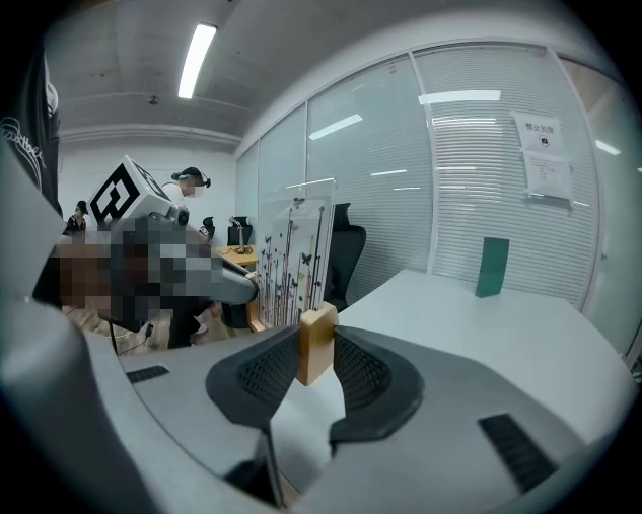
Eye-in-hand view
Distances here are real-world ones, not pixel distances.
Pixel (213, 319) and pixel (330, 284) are 153 cm apart.
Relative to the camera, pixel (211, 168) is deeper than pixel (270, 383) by 240 cm.
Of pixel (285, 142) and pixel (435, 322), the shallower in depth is pixel (435, 322).
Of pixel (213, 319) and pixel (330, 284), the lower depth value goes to pixel (330, 284).
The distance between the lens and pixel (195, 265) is 11 cm.
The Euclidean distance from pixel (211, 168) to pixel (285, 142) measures 211 cm.
